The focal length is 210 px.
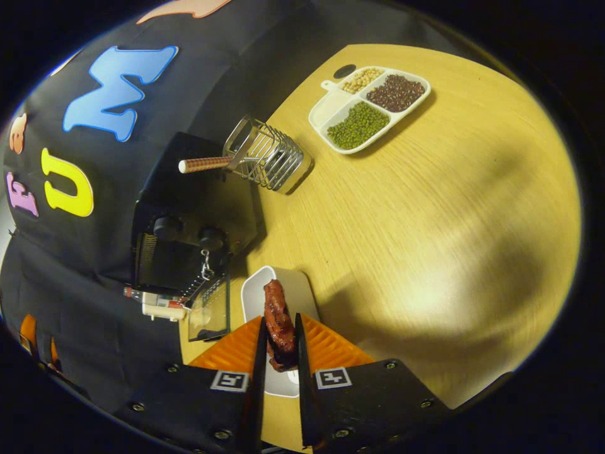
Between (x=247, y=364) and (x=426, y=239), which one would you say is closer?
(x=247, y=364)

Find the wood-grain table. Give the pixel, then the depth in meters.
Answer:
(440, 221), 0.133 meters

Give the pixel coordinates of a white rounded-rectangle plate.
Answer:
[288, 289]

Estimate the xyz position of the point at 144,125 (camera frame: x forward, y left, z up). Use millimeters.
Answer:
(338, 396, 309)

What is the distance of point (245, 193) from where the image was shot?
326 mm

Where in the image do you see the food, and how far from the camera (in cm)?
(278, 321), 11.3 cm

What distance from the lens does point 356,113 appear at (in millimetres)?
206

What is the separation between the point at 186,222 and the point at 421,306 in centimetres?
27.5

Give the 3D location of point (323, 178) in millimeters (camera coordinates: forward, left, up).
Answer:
(247, -28, 68)

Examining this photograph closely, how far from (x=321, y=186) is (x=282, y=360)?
0.213 meters

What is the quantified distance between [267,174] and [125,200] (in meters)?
0.588

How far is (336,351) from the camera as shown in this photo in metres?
0.089

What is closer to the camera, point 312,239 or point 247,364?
point 247,364

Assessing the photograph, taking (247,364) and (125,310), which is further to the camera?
(125,310)

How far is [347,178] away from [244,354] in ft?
0.683

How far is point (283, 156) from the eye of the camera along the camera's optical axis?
254 millimetres

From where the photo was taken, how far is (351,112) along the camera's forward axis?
212 mm

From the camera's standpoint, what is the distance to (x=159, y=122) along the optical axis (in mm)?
351

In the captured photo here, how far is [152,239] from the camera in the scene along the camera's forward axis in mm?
236

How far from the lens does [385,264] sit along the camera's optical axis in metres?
0.161
